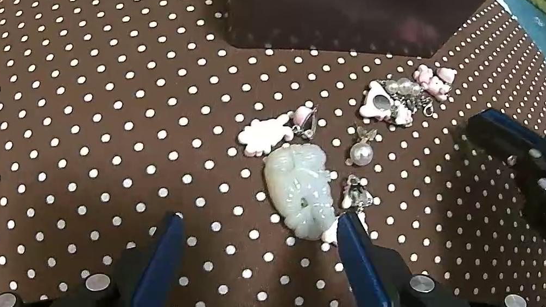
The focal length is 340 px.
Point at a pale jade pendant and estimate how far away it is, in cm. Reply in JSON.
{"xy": [300, 194], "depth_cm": 14.4}
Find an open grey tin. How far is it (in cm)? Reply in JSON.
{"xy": [343, 10], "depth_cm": 15.7}
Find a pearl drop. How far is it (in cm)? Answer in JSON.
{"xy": [362, 153], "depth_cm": 15.9}
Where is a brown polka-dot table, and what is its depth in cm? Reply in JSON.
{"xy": [71, 107], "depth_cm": 14.5}
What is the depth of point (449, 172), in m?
0.176
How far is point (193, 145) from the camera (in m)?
0.151
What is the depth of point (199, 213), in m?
0.139
